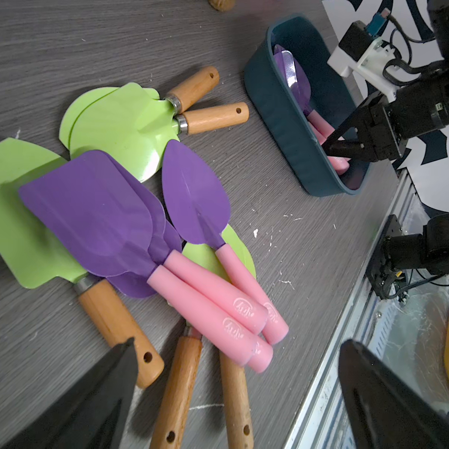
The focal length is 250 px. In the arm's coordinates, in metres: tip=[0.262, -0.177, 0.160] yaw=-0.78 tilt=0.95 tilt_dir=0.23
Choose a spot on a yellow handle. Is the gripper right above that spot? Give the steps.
Yellow handle: pixel (108, 312)
Going straight down, the gripper lands at: (139, 329)
Error right in the picture: about -0.023 m
Error up in the picture: about 0.011 m
Picture right, in the arm's axes = (cos(yaw), sin(yaw)) = (cos(-0.78), sin(-0.78)) = (0.711, -0.703)
Picture up, in the arm's axes = (-sin(yaw), cos(yaw)) = (0.703, 0.711)
Move = error right * picture right + error up * picture up = -0.023 * (0.711, -0.703) + 0.011 * (0.703, 0.711) = (-0.009, 0.024) m
New position = tip + move = (0.262, -0.177) + (-0.009, 0.024) = (0.253, -0.153) m
Distance to move = sqrt((-0.009)^2 + 0.024^2) = 0.026 m
Lined up (within 0.02 m)? 0.026 >= 0.02, so no
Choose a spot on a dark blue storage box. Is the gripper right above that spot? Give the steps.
Dark blue storage box: pixel (292, 33)
Going straight down, the gripper lands at: (139, 329)
Error right in the picture: about 0.176 m
Error up in the picture: about 0.370 m
Picture right, in the arm's axes = (cos(yaw), sin(yaw)) = (cos(-0.78), sin(-0.78)) = (0.711, -0.703)
Picture up, in the arm's axes = (-sin(yaw), cos(yaw)) = (0.703, 0.711)
Move = error right * picture right + error up * picture up = 0.176 * (0.711, -0.703) + 0.370 * (0.703, 0.711) = (0.385, 0.139) m
New position = tip + move = (0.262, -0.177) + (0.385, 0.139) = (0.647, -0.038) m
Distance to move = sqrt(0.385^2 + 0.139^2) = 0.409 m
Lined up (within 0.02 m)? 0.409 >= 0.02, so no
